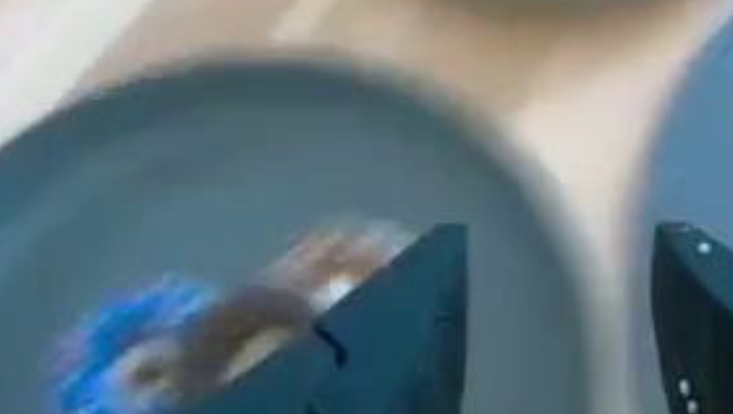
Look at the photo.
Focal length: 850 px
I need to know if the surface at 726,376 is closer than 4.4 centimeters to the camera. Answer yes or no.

No

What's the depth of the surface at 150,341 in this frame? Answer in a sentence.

Looking through the camera, the surface at 150,341 is about 22.8 centimeters away.

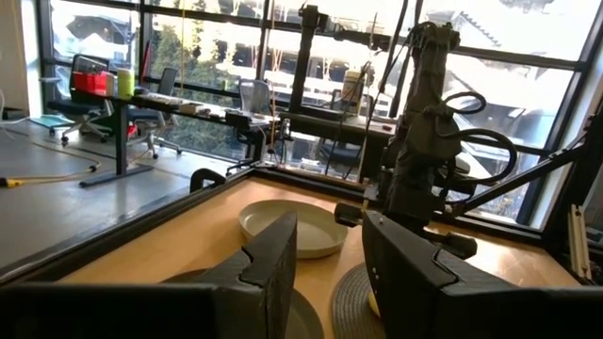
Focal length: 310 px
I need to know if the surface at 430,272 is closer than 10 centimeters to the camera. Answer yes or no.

Yes

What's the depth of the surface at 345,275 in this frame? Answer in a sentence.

Looking through the camera, the surface at 345,275 is about 44.0 centimeters away.

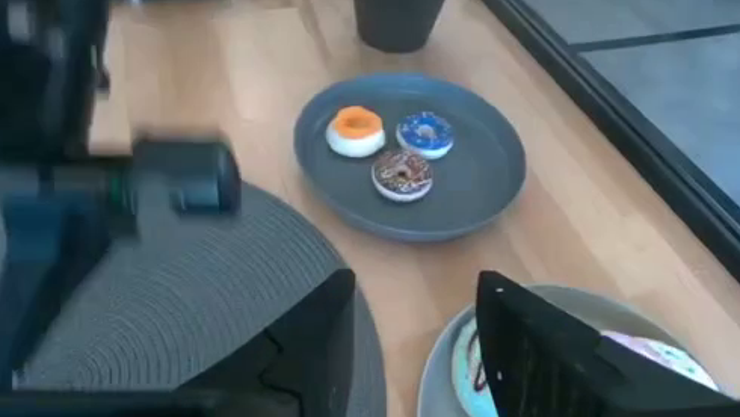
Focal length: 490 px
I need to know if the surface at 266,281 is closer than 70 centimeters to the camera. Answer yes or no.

Yes

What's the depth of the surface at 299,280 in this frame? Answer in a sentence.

Looking through the camera, the surface at 299,280 is about 33.5 centimeters away.

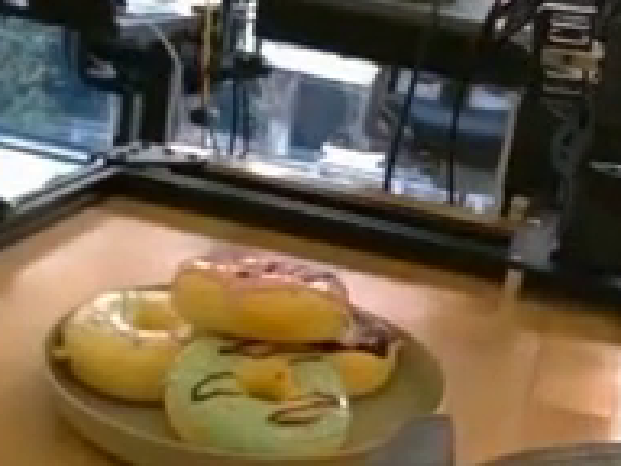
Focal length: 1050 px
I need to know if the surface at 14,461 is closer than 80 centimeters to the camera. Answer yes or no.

Yes

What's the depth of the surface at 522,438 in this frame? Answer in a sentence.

Looking through the camera, the surface at 522,438 is about 51.5 centimeters away.

